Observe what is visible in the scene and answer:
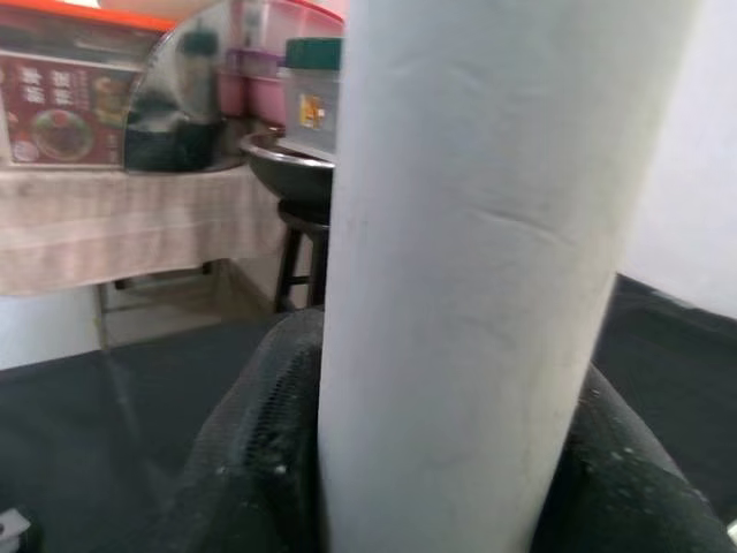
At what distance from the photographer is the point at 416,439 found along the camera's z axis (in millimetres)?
54

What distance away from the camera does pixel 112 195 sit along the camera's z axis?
870 millimetres

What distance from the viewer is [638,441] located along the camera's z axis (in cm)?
6.0

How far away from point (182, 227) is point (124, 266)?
13.6cm

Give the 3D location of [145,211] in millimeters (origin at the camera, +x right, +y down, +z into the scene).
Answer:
(-440, -118, 917)

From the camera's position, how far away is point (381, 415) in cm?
5.5

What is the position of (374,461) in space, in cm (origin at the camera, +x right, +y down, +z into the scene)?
(0.1, 2.3, 5.6)

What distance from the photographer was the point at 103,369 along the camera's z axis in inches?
17.25

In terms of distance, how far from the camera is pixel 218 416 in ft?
0.205

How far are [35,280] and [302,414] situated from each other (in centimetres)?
100.3

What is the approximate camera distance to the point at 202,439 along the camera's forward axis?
6.0 cm

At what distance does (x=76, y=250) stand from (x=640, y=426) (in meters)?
1.004

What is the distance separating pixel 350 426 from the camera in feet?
0.186

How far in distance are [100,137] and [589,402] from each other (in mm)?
953

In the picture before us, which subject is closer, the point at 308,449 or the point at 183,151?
the point at 308,449

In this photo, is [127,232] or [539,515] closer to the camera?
[539,515]

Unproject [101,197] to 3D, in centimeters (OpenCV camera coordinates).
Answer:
(-49.6, -13.6, 86.2)

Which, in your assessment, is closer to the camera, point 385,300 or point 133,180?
point 385,300

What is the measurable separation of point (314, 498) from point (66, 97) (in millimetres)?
936

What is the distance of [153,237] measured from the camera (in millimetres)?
946

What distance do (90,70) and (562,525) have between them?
37.72 inches
